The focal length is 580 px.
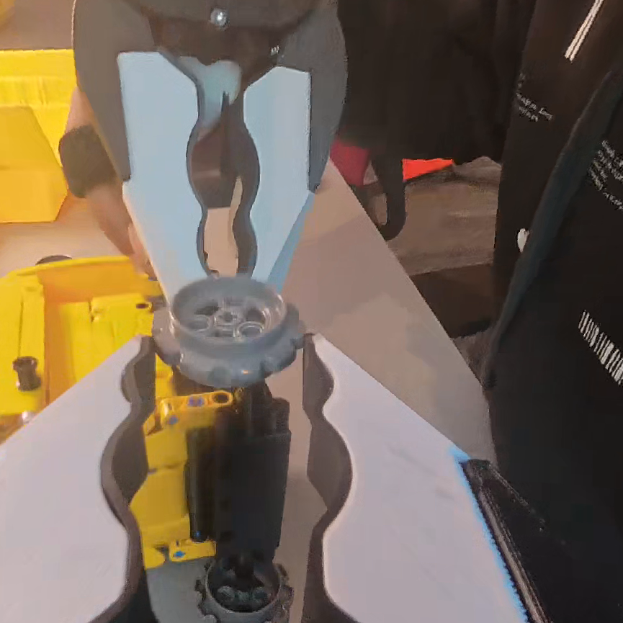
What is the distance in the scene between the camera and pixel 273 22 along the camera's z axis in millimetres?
210

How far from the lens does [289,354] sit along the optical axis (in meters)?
0.144

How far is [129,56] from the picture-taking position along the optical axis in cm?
19.4

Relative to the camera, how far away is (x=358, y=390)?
11.3 cm

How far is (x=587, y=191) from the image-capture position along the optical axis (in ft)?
0.823

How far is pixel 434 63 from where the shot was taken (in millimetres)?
392

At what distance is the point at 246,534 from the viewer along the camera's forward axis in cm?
19.0
